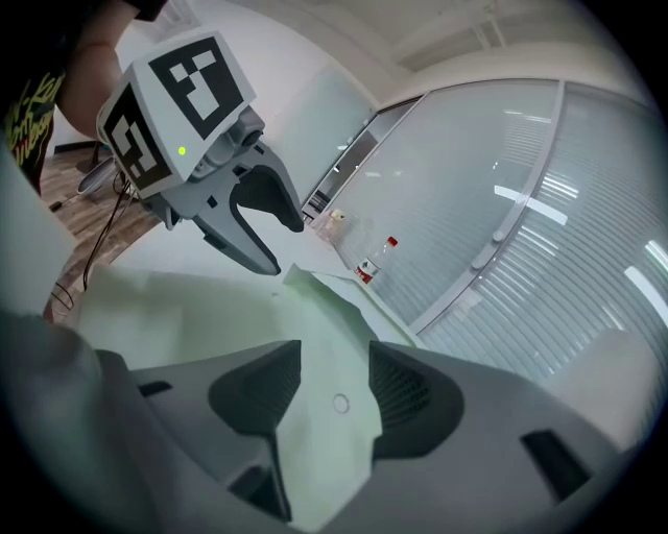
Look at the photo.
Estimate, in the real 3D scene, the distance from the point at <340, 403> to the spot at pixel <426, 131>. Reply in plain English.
That's roughly 120.6cm.
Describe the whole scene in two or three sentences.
A wide-angle view looks past the dark-tipped jaws of a grey gripper toward a pale green sheet-like surface on a white table. Another grey gripper, with black-and-white square markers on a white housing, reaches in from the upper left beside a person's arm. A bottle with a red cap stands near the far edge, in front of large frosted or striped glass panels.
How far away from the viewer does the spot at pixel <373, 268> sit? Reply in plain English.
That's 48.1cm.
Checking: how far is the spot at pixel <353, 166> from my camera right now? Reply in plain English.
Maybe 171.8cm.
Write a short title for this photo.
Two grippers above a pale green surface
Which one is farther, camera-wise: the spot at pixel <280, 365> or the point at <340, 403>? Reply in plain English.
The more distant is the point at <340, 403>.
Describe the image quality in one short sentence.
The image is evenly lit but slightly soft, with strong fisheye distortion and dark corners.
